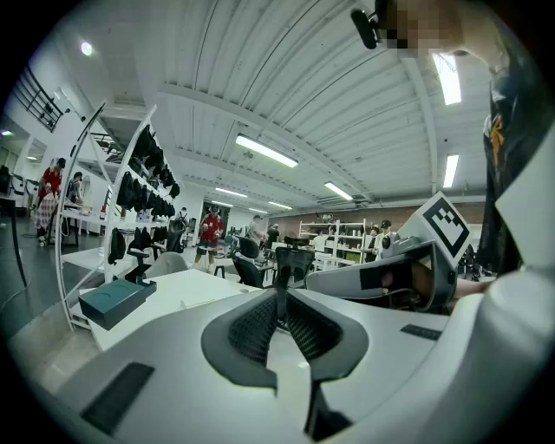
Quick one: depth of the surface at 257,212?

roughly 5.39 m

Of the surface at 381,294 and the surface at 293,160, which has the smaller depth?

the surface at 381,294

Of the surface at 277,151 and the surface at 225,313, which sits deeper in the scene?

the surface at 277,151

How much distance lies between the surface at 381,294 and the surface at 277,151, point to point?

roughly 2.49 m

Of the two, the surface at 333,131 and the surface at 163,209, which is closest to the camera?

the surface at 163,209

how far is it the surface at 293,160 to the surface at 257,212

roughly 3.35 m

